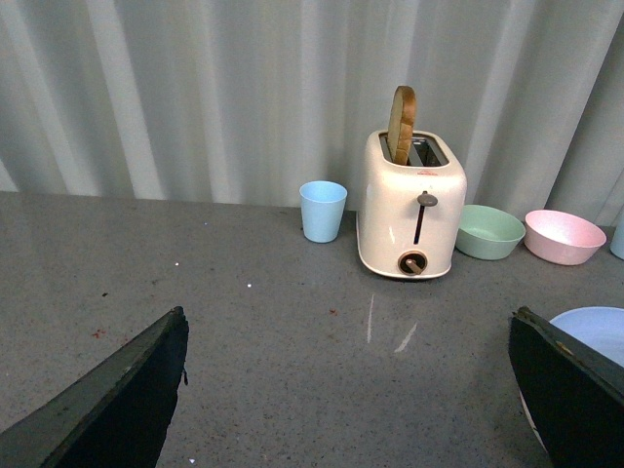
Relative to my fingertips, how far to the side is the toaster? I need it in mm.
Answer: right 122
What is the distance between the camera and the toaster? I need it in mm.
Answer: 500
